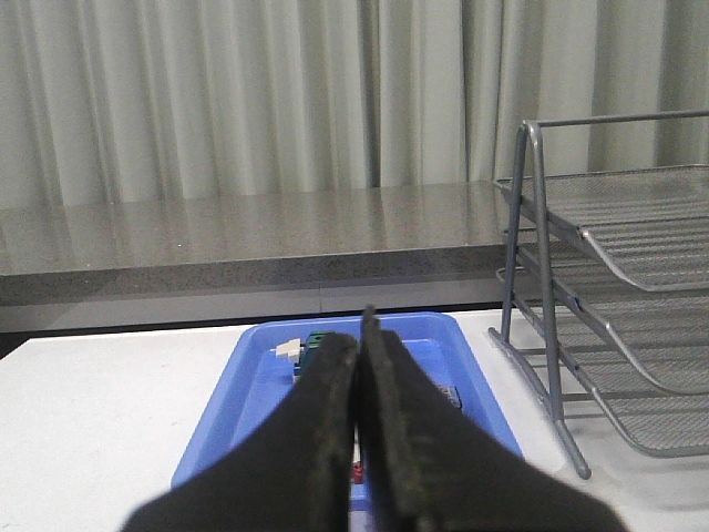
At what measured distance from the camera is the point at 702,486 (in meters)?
0.403

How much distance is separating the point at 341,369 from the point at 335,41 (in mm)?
1228

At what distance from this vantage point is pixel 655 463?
1.412 feet

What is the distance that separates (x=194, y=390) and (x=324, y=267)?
0.241m

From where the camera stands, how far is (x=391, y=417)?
0.273 ft

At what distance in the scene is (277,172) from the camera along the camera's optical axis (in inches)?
52.63

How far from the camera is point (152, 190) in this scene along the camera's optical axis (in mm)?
1361

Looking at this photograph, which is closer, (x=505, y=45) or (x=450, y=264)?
(x=450, y=264)

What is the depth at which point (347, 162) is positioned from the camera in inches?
51.51

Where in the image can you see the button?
[359,472]

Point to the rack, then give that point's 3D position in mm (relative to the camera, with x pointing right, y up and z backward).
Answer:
(598, 323), at (172, -58, -386)

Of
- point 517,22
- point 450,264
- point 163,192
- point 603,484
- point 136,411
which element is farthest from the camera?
point 163,192

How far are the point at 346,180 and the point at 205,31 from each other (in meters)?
0.466

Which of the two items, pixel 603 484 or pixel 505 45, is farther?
pixel 505 45

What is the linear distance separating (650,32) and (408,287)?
894 mm

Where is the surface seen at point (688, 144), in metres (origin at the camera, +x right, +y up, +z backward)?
(0.783, 0.227, -1.288)

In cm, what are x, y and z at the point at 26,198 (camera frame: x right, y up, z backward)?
(-79.8, 10.3, -132.8)

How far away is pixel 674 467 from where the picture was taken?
424mm

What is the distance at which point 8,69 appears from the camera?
1252 mm
